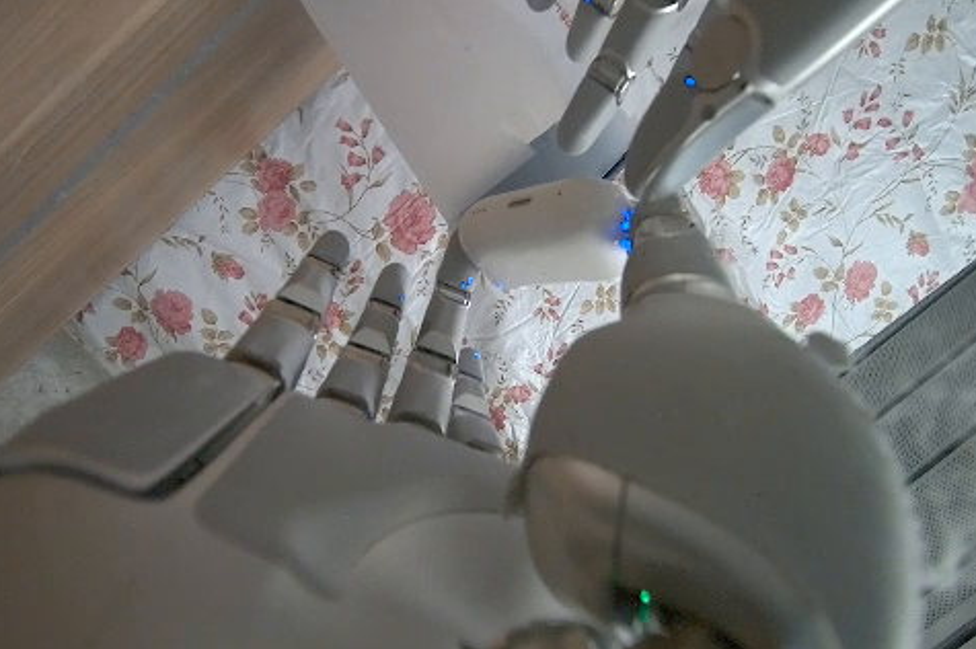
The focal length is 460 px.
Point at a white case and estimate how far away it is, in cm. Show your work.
Pixel: (549, 241)
Opposite edges: (542, 185), (550, 283)
Apparent size = sqrt((550 - 542)**2 + (283 - 185)**2) = 98 px
Physical size ~ 2.9 cm
Distance from the camera = focal length * physical size / apparent size = 460 * 2.9 / 98 = 13.6 cm
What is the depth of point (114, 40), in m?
0.293
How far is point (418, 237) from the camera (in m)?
0.703
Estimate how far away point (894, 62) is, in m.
0.681
